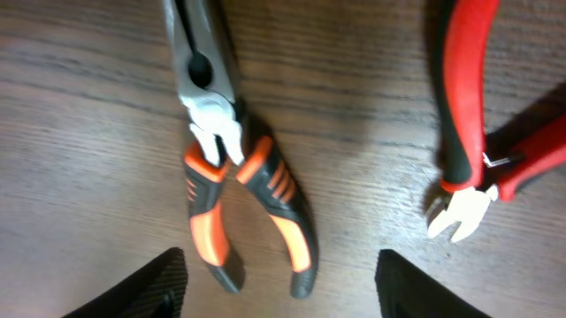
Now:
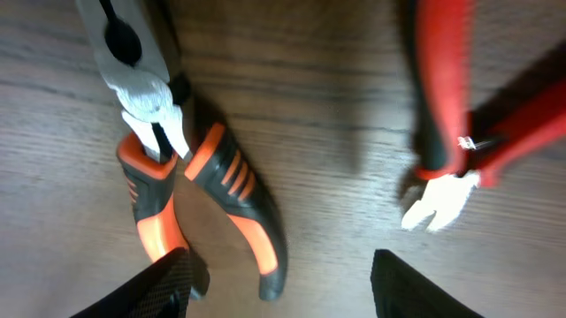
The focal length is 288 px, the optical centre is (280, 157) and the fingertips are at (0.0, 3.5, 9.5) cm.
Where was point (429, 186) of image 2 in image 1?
[453, 198]
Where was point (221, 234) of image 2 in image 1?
[260, 234]
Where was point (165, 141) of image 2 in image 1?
[223, 150]
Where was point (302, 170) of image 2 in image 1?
[336, 180]
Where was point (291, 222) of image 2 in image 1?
[323, 226]
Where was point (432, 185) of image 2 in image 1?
[454, 197]
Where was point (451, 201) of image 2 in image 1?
[472, 213]
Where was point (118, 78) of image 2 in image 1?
[192, 97]
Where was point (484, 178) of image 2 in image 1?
[504, 193]
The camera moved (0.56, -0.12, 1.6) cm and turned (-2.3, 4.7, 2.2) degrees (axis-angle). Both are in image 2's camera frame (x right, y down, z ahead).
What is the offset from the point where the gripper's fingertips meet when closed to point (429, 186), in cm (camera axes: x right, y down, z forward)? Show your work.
Same point in image 1: (453, 198)
Lens distortion: small
Corrected for the turn = (453, 198) rotated by (2.3, -4.7, -2.2) degrees = (423, 179)
Shift in y = 179 - 186 = -7 px, too small to triangulate
Estimated depth: about 9.5 cm
Right of the camera = (x - centre x) * depth / focal length = (429 - 280) * 9.5 / 288 = 4.9 cm
Down from the camera = (y - centre y) * depth / focal length = (186 - 157) * 9.5 / 288 = 1.0 cm
From the fingertips = (right, down, depth) - fingertips = (4.9, 1.0, 9.5) - (0.0, 3.5, 9.5) = (4.9, -2.5, 0.0) cm
Between the fingers? no
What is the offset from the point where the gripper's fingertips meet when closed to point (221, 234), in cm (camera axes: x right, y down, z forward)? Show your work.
Same point in image 1: (260, 234)
Lens distortion: small
Corrected for the turn = (260, 234) rotated by (2.3, -4.7, -2.2) degrees = (239, 224)
Shift in x = 239 - 221 = 18 px
Pixels from centre = 239 - 280 = -41 px
Depth = (focal length * move right - pixels from centre * move ahead) / shift = (288 * 0.56 - (-41) * 1.6) / 18 = (161.28 - (-65.6)) / 18 = 226.88 / 18 = 12.6 cm
Right of the camera = (x - centre x) * depth / focal length = (221 - 280) * 12.6 / 288 = -2.6 cm
Down from the camera = (y - centre y) * depth / focal length = (234 - 157) * 12.6 / 288 = 3.4 cm
From the fingertips = (right, down, depth) - fingertips = (-2.6, 3.4, 12.6) - (0.0, 3.5, 9.5) = (-2.6, -0.1, 3.1) cm
Between the fingers? no
